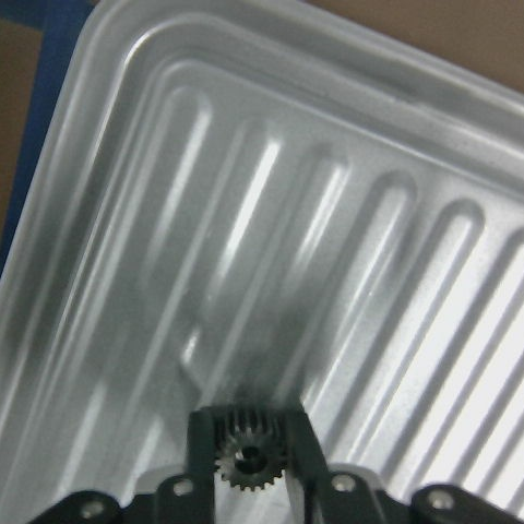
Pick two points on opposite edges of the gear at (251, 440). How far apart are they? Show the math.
Actual size ≈ 2.2 cm
Edges: (251, 407), (251, 488)
Size in pixels = 488 − 407 = 81 px
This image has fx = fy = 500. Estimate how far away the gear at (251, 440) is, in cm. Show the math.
Distance from the camera = focal length × actual size ÷ size in pixels = 500 × 2.2 ÷ 81 = 13.6 cm
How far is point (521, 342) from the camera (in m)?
0.143
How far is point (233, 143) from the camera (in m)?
0.135
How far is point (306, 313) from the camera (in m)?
0.143
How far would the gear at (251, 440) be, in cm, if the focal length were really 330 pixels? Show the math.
Distance from the camera = focal length × actual size ÷ size in pixels = 330 × 2.2 ÷ 81 = 9.0 cm
